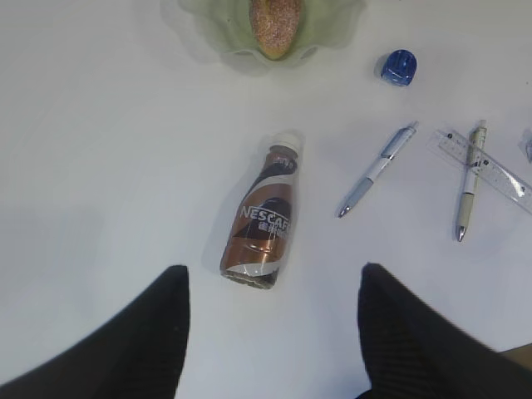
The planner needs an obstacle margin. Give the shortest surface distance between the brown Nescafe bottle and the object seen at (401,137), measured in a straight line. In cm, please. 5.6
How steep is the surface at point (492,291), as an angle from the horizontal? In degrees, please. 0
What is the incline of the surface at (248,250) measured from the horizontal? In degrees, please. 9
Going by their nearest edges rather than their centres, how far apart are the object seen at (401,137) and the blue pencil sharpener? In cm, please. 4.9
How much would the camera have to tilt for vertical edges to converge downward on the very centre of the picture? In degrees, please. 14
